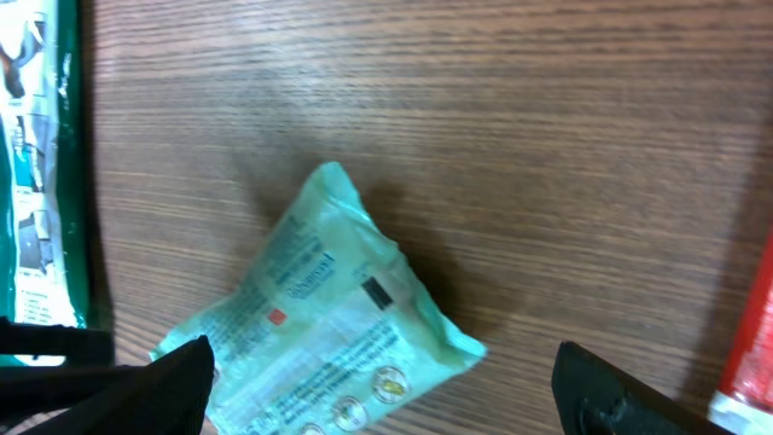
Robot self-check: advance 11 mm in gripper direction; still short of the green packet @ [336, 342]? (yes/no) yes
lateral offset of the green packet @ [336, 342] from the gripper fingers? Should be 1.5 cm left.
